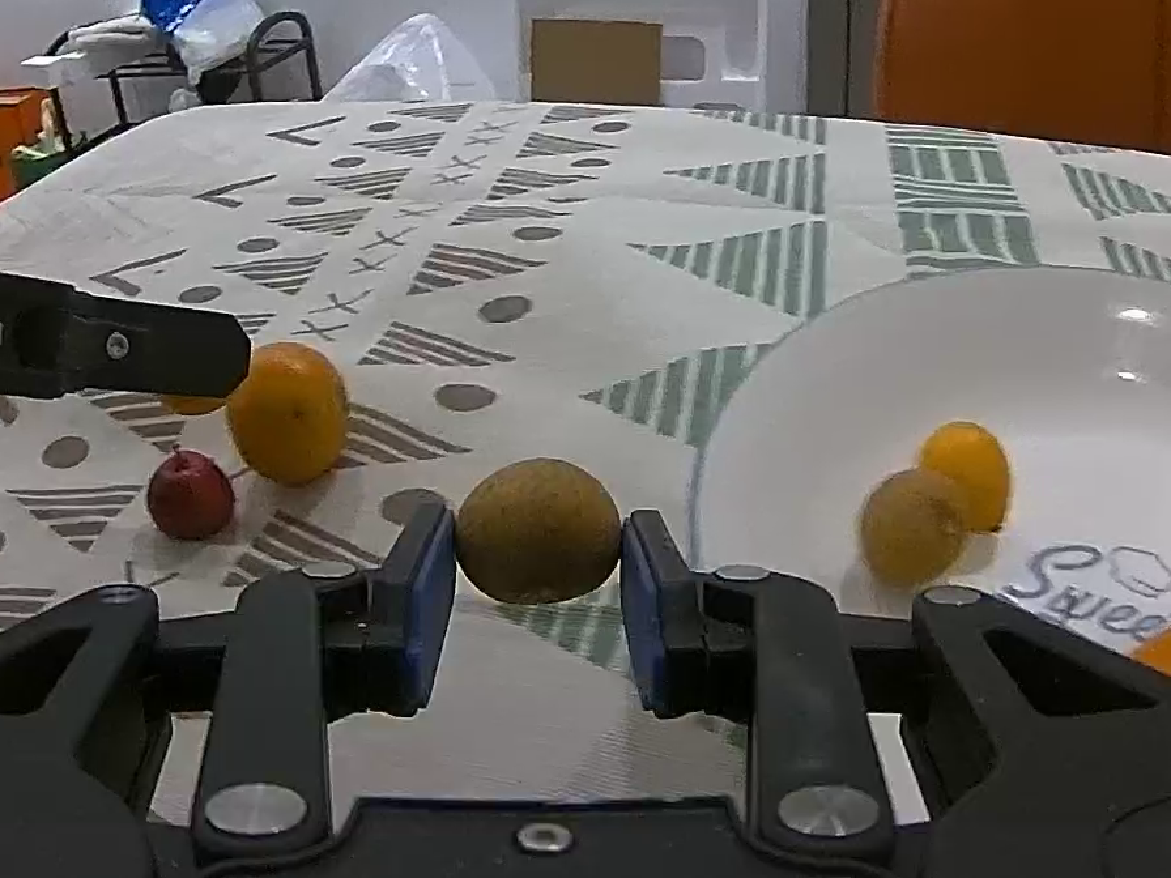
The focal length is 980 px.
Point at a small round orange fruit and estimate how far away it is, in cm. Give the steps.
Position in the image: (288, 414)
Edge pixels: (259, 474), (323, 355)
Span in pixels = sqrt((323 - 259)^2 + (474 - 355)^2) = 135 px
Actual span ≈ 3.8 cm
Distance = focal length * actual span / span in pixels = 980 * 3.8 / 135 = 27.6 cm
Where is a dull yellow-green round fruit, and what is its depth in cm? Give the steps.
Position in the image: (541, 520)
Edge pixels: (537, 459), (537, 604)
Span in pixels = 604 - 459 = 145 px
Actual span ≈ 2.1 cm
Distance = focal length * actual span / span in pixels = 980 * 2.1 / 145 = 14.2 cm
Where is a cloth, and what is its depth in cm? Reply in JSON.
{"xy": [519, 278], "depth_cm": 35.3}
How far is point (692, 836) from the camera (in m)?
0.055
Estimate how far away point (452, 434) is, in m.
0.287
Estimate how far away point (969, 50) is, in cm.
60.5
